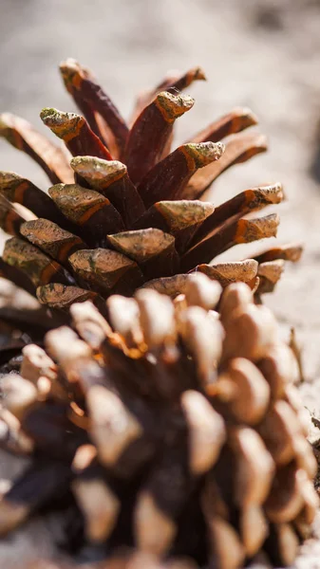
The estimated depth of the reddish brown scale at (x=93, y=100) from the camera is 14.1 cm.
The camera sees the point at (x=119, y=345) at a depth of 11.2 cm.
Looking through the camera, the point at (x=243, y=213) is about 13.6 cm away.
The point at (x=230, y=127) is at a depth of 14.2 cm.
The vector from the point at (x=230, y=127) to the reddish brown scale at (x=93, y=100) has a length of 2.2 cm.
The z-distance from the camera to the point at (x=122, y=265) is 12.7 cm.
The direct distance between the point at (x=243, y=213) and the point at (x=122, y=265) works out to 2.2 cm.
